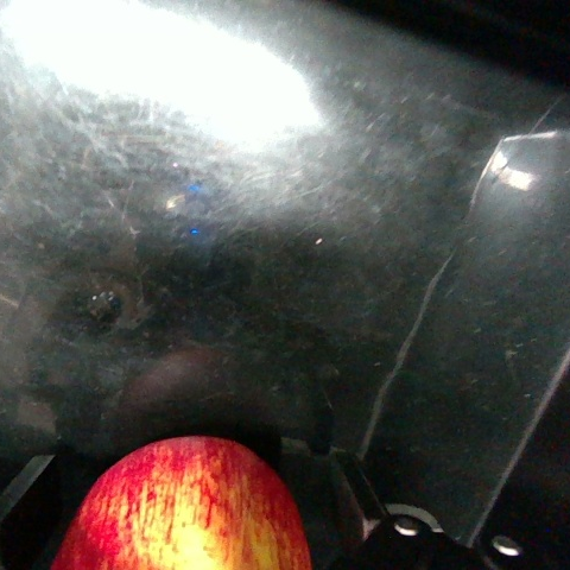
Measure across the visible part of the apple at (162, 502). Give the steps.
Actual size ≈ 6.0 cm
Endpoints: (83, 502), (293, 502)
Size in pixels = 293 - 83 = 210 px
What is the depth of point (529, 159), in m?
0.134
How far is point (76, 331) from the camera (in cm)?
14.3
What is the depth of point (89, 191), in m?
0.131
